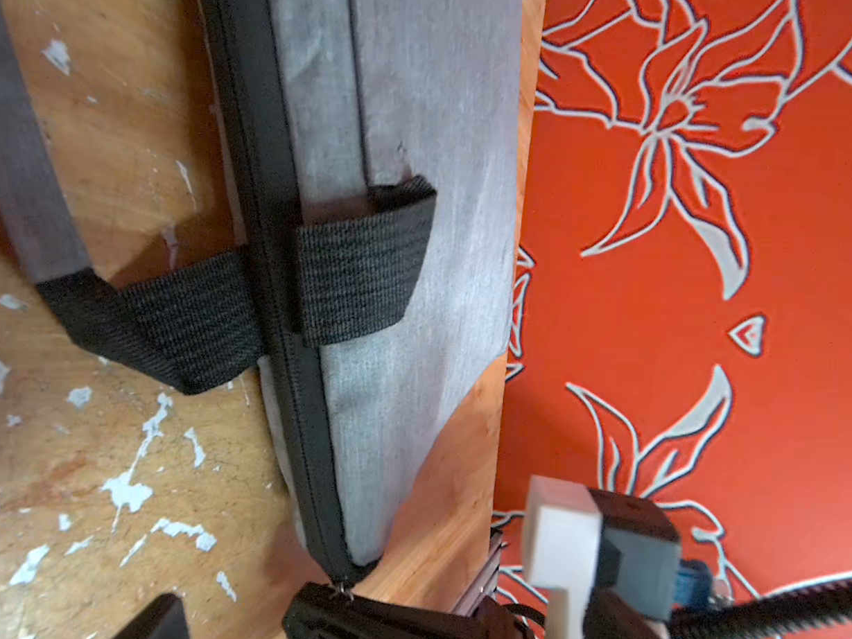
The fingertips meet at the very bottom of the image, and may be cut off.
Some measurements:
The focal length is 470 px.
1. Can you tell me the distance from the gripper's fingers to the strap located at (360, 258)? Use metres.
Estimated at 0.098 m.
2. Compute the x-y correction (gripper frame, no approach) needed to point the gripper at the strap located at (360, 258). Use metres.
Move the gripper 0.006 m left and 0.045 m up.
